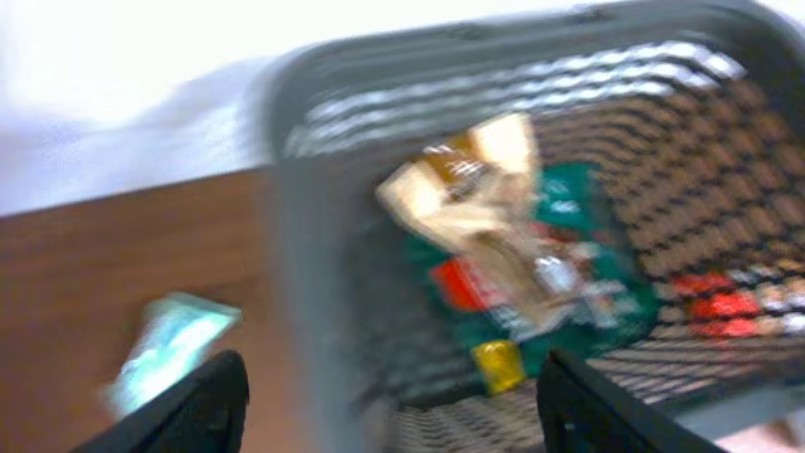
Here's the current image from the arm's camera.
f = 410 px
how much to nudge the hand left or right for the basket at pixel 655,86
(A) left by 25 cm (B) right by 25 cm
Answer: B
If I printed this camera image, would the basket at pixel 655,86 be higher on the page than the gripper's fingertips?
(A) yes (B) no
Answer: A
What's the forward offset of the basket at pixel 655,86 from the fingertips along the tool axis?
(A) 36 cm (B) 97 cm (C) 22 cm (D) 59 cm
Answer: A
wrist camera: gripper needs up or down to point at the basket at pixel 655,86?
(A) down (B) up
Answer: B
